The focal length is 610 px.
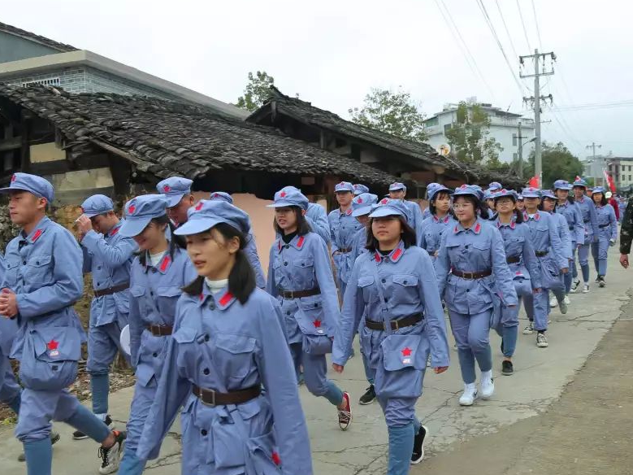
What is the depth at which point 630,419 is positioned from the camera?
4.88 metres

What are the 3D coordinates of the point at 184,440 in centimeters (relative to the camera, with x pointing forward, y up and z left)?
(258, -84, 55)

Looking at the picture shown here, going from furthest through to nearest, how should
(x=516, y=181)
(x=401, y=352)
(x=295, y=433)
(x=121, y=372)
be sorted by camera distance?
(x=516, y=181) > (x=121, y=372) > (x=401, y=352) > (x=295, y=433)

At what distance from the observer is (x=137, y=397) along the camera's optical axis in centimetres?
377

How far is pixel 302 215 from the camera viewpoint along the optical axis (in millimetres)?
4984

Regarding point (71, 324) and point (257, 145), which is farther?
point (257, 145)

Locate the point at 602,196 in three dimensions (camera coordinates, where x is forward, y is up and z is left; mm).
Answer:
(13217, 903, -6280)

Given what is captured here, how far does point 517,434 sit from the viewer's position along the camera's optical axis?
475 cm

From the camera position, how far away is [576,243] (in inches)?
445

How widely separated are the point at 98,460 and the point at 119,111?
7008mm

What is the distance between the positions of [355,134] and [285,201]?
33.6 ft

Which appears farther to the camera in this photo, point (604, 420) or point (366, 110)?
point (366, 110)

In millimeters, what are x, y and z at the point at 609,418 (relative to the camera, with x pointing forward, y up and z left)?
(4925, -1484, -2401)

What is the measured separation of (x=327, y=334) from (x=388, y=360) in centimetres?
94

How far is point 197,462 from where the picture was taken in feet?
8.17

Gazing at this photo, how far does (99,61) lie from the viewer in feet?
47.9

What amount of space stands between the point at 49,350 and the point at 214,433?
5.86 feet

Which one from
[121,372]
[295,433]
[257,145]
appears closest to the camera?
[295,433]

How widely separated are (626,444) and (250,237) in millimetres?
3287

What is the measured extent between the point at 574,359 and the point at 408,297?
12.9ft

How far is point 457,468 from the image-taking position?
424 cm

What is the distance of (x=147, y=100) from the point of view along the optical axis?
12.7 metres
